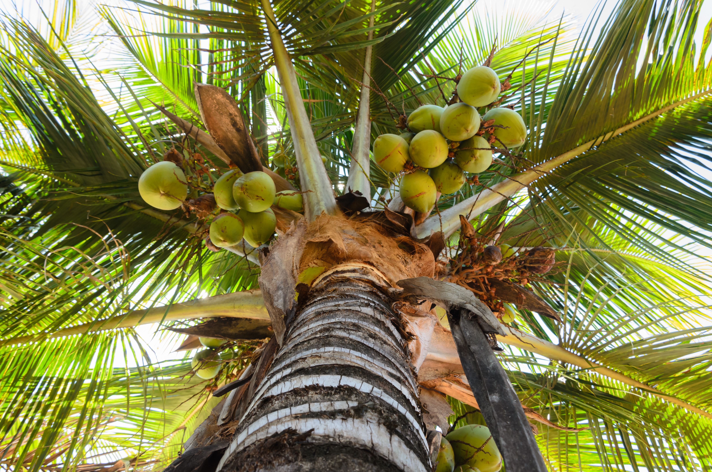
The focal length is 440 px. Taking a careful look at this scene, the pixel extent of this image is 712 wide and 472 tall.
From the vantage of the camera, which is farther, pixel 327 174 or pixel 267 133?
pixel 267 133

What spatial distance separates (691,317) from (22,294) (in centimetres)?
345

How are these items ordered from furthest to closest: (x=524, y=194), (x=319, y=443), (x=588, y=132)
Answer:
(x=524, y=194) → (x=588, y=132) → (x=319, y=443)

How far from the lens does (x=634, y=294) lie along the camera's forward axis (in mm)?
2867

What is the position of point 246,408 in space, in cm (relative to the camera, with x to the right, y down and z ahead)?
(-29, 46, 117)

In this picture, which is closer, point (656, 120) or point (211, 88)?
point (211, 88)

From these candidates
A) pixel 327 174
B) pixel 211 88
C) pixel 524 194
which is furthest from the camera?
pixel 524 194

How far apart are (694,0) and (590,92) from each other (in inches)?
24.1

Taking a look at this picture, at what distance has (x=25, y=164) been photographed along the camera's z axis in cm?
224

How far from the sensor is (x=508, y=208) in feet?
6.32

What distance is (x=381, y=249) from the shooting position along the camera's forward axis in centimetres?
159

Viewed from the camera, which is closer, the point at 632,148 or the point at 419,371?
the point at 419,371

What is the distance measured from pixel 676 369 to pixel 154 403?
10.8 ft

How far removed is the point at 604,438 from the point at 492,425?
248 cm

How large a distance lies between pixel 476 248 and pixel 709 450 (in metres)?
1.72

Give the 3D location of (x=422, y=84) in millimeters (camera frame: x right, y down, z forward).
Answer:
(405, -919, 2646)

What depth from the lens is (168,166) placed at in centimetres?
156

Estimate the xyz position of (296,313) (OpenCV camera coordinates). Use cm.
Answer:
(-18, 24, 134)

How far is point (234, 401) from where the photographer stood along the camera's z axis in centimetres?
158

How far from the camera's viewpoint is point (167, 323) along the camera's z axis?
250 centimetres

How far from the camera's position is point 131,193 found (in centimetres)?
208

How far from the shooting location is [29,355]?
201 centimetres

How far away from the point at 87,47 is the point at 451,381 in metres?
3.86
